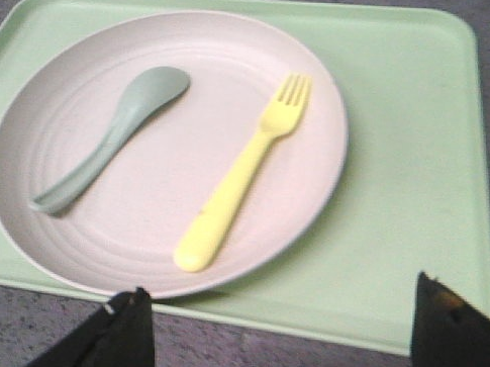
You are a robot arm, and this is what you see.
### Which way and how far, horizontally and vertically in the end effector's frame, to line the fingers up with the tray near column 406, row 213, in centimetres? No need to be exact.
8 cm right and 5 cm down.

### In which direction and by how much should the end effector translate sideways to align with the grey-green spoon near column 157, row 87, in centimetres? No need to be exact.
8 cm left.

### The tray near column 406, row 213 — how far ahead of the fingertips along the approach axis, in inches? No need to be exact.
~7 in.

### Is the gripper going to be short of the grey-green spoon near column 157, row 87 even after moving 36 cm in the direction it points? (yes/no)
No.

